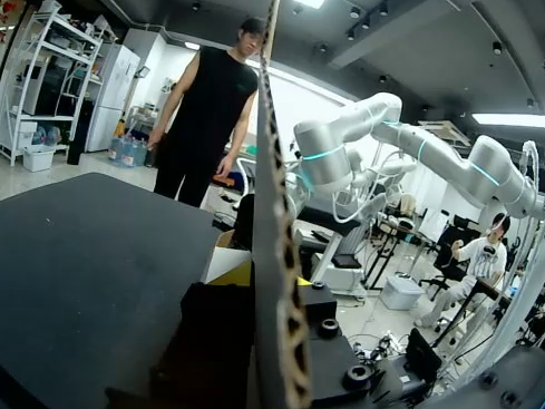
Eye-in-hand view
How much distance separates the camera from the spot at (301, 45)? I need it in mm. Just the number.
3920
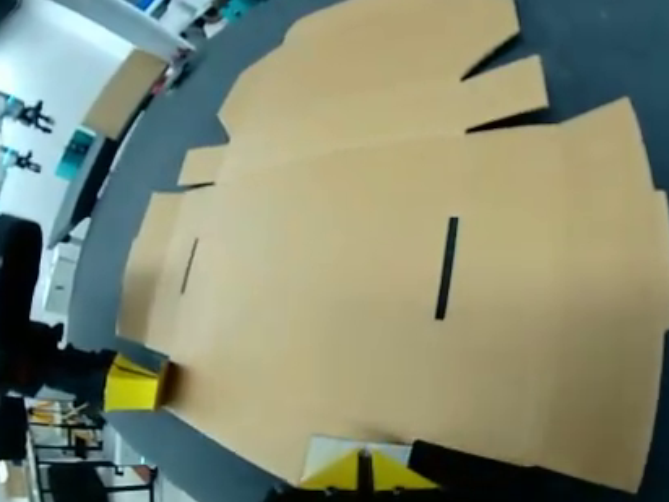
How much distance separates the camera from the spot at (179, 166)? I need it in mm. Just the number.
341
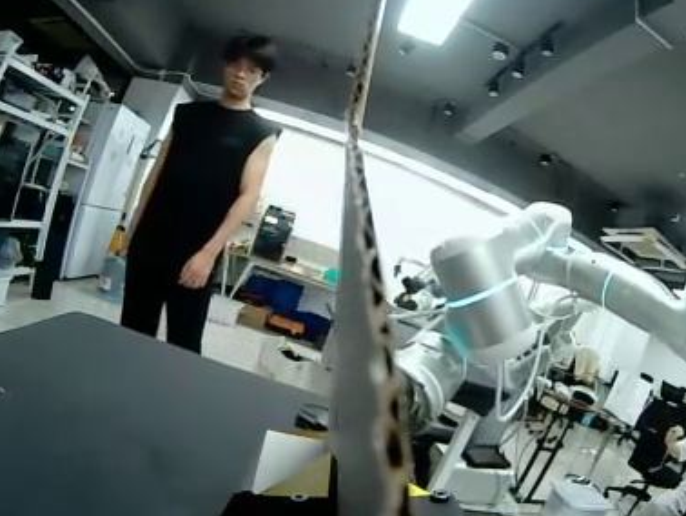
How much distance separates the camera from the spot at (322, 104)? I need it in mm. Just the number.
4540
